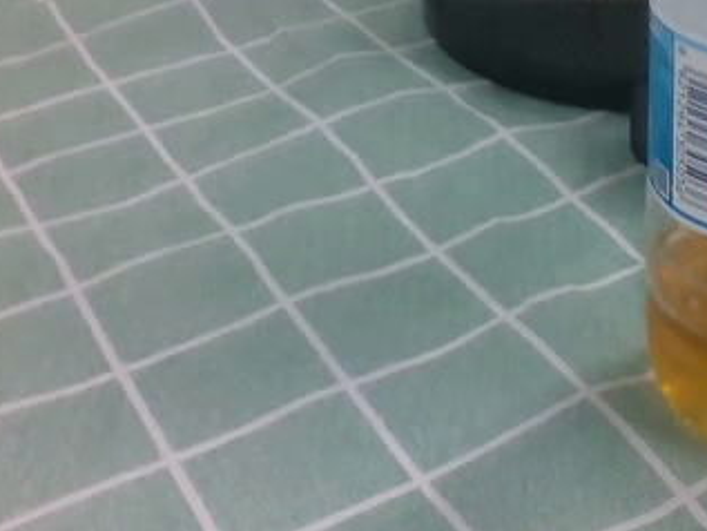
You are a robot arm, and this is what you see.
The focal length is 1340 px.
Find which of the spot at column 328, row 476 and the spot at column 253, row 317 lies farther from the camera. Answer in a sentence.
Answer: The spot at column 253, row 317 is the farther one.
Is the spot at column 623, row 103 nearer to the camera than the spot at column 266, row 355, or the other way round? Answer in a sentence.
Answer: Pretty sure it's the spot at column 266, row 355.
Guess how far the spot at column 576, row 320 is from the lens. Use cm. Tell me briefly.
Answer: Depth: 36.1 centimeters.
